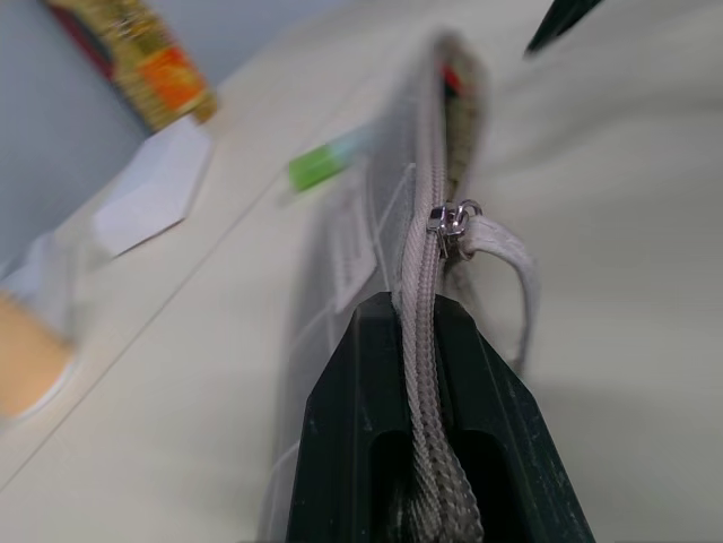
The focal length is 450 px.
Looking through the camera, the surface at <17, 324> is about 28.0 centimeters away.
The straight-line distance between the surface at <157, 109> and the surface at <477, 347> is 64.0 centimeters.
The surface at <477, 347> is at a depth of 7.0 centimeters.
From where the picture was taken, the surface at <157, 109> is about 59.4 centimeters away.
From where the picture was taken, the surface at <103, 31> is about 53.8 centimeters away.
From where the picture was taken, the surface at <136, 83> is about 57.4 centimeters away.
